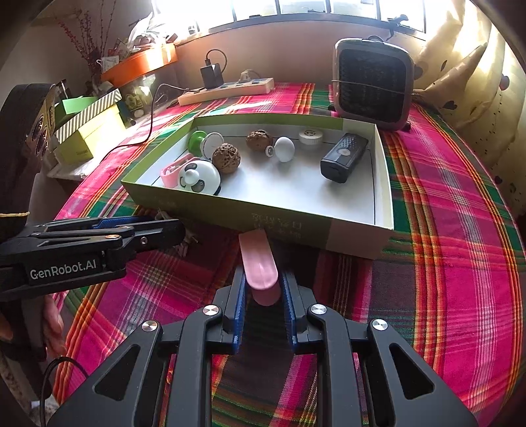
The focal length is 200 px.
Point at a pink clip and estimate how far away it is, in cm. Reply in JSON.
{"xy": [258, 263], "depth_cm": 11.3}
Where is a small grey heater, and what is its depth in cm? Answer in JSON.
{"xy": [373, 82], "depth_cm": 19.0}
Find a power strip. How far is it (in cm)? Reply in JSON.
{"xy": [227, 90], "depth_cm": 40.7}
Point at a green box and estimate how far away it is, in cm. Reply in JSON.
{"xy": [296, 227], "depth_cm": 12.4}
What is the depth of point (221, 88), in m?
0.412
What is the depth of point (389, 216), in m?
0.105
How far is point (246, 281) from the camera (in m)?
0.108
